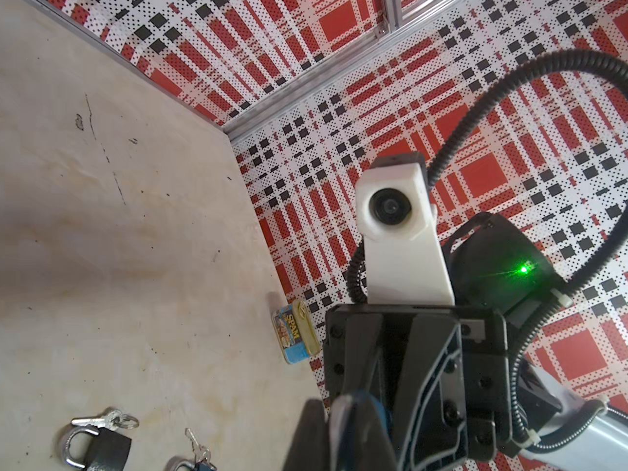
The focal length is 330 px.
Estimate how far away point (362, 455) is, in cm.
7.2
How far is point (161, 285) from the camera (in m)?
0.397
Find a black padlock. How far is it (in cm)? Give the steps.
Location: (109, 447)
Endpoints: (61, 440), (124, 463)
Size in the image = sqrt((124 - 61)^2 + (463 - 440)^2) = 67 px
Physical size: about 4.9 cm
Distance from the camera = focal length * physical size / size in the image = 330 * 4.9 / 67 = 24.1 cm
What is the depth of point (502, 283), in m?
0.228
